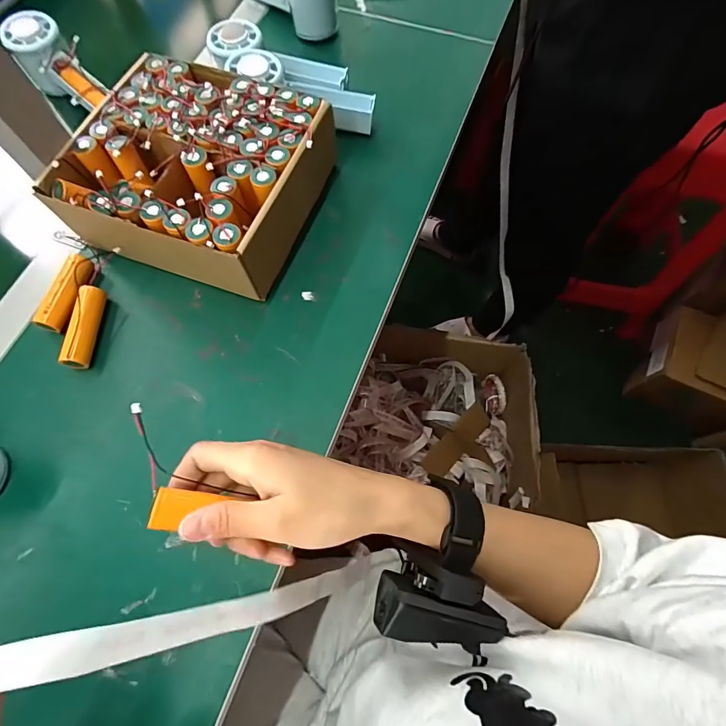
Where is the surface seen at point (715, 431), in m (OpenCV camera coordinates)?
(0.850, 0.166, 0.985)

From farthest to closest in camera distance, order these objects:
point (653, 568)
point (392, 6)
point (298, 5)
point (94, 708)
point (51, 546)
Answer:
point (392, 6) → point (298, 5) → point (51, 546) → point (94, 708) → point (653, 568)

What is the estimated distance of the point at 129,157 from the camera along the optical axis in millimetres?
356

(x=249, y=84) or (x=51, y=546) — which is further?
(x=249, y=84)

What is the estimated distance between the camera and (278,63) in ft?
1.356

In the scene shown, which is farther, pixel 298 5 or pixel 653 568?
pixel 298 5

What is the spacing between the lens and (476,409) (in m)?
0.818

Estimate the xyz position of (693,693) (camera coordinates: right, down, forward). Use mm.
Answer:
(121, 120, 149)

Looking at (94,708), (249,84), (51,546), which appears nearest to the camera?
(94,708)

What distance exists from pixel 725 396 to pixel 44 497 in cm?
126.1

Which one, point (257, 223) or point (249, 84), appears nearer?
point (257, 223)

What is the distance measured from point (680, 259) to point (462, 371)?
22.76 inches

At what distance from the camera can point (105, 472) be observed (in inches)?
12.85

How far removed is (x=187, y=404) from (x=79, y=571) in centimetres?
14.1

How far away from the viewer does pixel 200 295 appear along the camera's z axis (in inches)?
15.04

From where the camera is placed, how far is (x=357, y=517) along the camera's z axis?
0.716 ft

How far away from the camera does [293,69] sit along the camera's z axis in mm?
416

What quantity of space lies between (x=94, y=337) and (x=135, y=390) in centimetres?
6.3

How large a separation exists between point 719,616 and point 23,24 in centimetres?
74.8

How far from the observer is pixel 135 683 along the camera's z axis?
0.274m

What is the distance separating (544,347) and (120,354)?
1075 millimetres

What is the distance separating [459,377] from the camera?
2.954ft

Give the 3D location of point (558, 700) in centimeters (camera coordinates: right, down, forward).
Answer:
(9.0, 15.6, 18.9)
